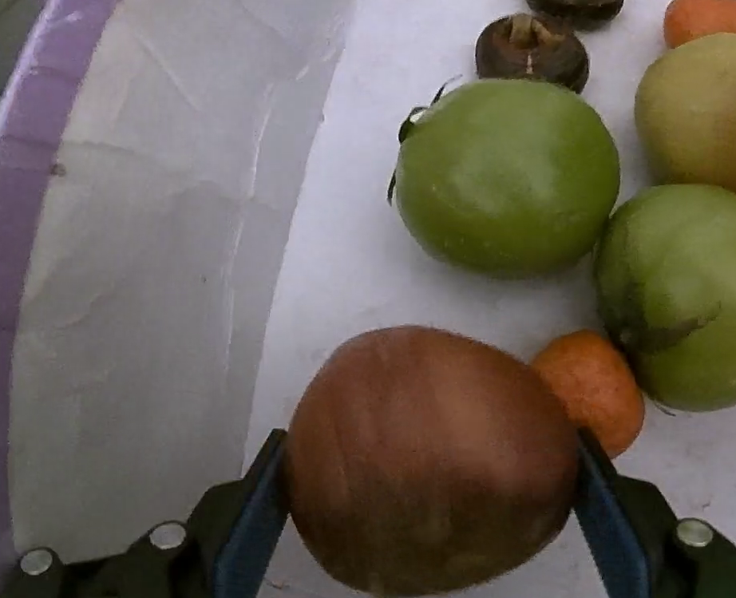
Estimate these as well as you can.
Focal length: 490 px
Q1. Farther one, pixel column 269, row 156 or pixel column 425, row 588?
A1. Pixel column 269, row 156

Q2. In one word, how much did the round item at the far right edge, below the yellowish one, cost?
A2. Unknown

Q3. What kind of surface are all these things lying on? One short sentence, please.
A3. They are lying on a plain, whitish surface.

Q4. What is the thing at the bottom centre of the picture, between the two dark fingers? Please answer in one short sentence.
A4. It is a smooth, rounded brown object that looks like a chestnut.

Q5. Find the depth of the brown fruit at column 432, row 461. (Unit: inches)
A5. About 3.3 inches

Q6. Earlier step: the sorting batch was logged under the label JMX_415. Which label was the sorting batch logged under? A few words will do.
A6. Label JMX_415

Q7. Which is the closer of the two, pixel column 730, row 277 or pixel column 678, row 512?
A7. Pixel column 730, row 277

